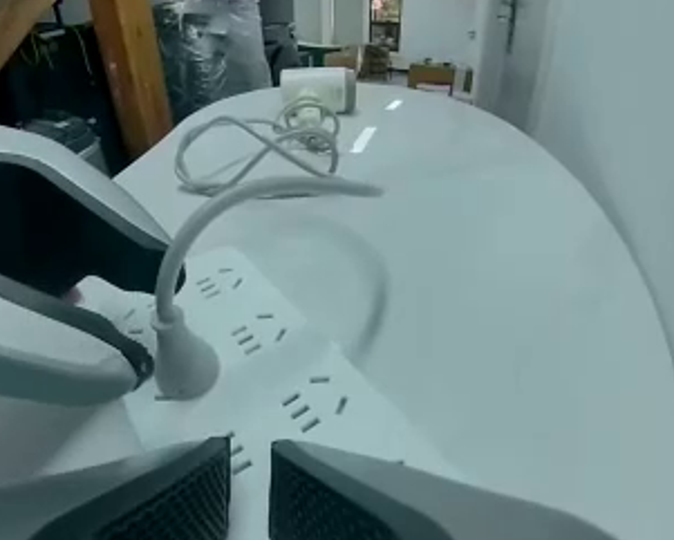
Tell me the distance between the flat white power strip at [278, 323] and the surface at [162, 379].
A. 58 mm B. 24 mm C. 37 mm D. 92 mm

A

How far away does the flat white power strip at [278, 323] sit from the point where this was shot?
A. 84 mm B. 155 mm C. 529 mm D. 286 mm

B

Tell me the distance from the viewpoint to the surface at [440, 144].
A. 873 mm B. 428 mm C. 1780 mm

B

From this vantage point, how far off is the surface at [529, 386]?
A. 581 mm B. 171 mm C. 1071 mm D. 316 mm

B

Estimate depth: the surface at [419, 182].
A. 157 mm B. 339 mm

B

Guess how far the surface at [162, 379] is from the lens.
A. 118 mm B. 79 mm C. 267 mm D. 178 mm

A

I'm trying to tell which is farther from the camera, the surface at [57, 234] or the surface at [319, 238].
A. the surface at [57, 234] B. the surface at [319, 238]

B

